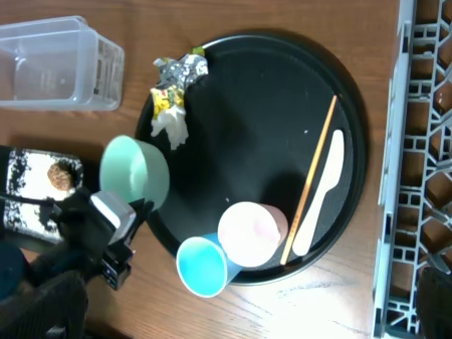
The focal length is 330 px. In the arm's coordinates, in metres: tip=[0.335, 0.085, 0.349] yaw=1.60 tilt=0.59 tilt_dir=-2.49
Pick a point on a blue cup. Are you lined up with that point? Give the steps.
Blue cup: at (208, 271)
Spot straight below the gripper: (350, 215)
Error right in the image ~ -0.173 m
Error up in the image ~ -0.073 m
Image right, in the arm's axes = (cos(yaw), sin(yaw)) = (cos(1.60), sin(1.60)) = (-0.029, 1.000)
Image up, in the arm's axes = (-sin(yaw), cos(yaw)) = (-1.000, -0.029)
Move = error right * image right + error up * image up = -0.173 * (-0.029, 1.000) + (-0.073) * (-1.000, -0.029) = (0.078, -0.171) m
Target = tip + move = (0.335, 0.085) + (0.078, -0.171) = (0.413, -0.086) m
Distance to move = sqrt(0.078**2 + (-0.171)**2) = 0.188 m
Lined up (within 0.02 m)? 0.188 >= 0.02, so no
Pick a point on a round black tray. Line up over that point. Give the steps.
Round black tray: at (257, 104)
Spot straight below the gripper: (350, 215)
Error right in the image ~ -0.129 m
Error up in the image ~ 0.158 m
Image right, in the arm's axes = (cos(yaw), sin(yaw)) = (cos(1.60), sin(1.60)) = (-0.029, 1.000)
Image up, in the arm's axes = (-sin(yaw), cos(yaw)) = (-1.000, -0.029)
Move = error right * image right + error up * image up = -0.129 * (-0.029, 1.000) + 0.158 * (-1.000, -0.029) = (-0.154, -0.134) m
Target = tip + move = (0.335, 0.085) + (-0.154, -0.134) = (0.181, -0.049) m
Distance to move = sqrt((-0.154)**2 + (-0.134)**2) = 0.204 m
Lined up before the move (within 0.02 m)? 0.204 >= 0.02, so no
